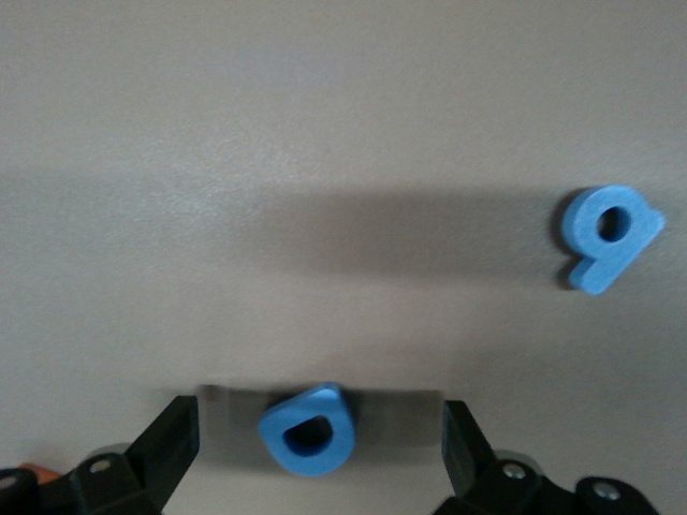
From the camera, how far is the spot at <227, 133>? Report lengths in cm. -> 14.2
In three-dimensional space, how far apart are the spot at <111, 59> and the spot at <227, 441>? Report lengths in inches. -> 5.6
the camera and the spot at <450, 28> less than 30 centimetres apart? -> yep
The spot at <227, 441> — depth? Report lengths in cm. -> 15.5
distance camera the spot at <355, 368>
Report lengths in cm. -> 15.0
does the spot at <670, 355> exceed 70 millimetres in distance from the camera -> yep
